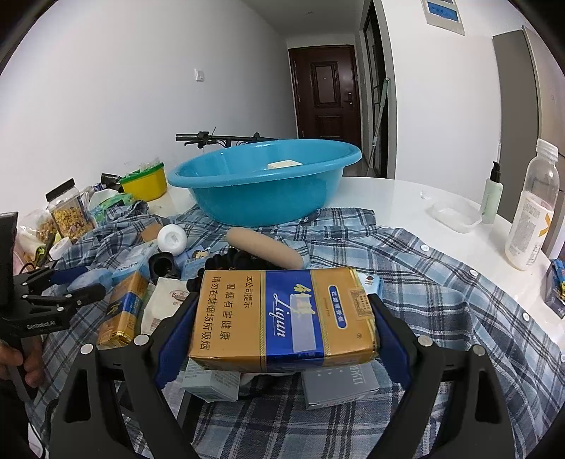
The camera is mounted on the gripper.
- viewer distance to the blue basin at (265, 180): 23 cm
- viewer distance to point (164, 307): 16 cm
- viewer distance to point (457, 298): 15 cm
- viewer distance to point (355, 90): 311 cm
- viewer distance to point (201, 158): 44 cm
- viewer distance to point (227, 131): 157 cm
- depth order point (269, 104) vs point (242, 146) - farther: point (269, 104)
